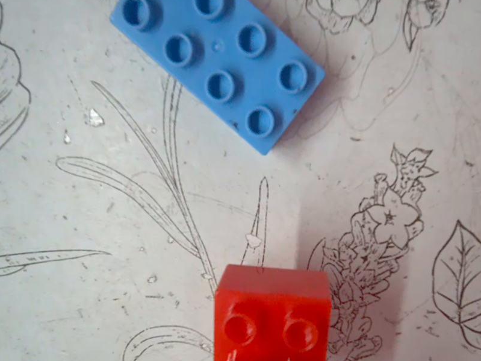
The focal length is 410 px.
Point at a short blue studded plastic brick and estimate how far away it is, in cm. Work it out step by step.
Location: (183, 15)
Edges: (178, 81), (248, 1)
Span in the image = √((248 − 178)² + (81 − 1)²) = 106 px
Physical span ≈ 3.1 cm
Depth = focal length × physical span / span in the image = 410 × 3.1 / 106 = 12.0 cm
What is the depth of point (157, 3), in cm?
12.6
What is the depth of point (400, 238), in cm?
16.0
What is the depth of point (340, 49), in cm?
14.2
